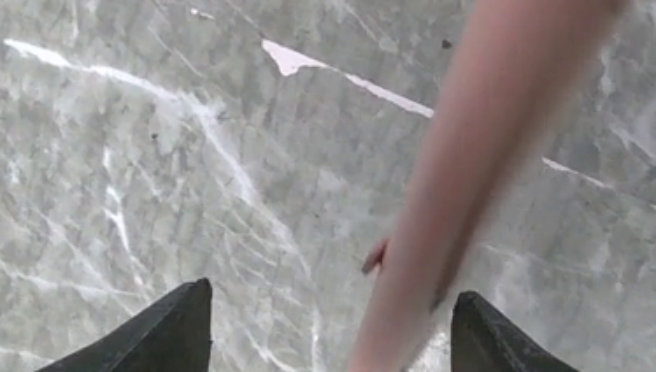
Depth-wise, of the surface at (270, 193) and the surface at (477, 323), the nearer is the surface at (477, 323).
Measured from the camera, the surface at (167, 250) is 30.2 cm away.
The z-distance from the camera to the surface at (78, 164) is 31.4 cm.
The surface at (311, 253) lies at roughly 28.5 cm from the camera.
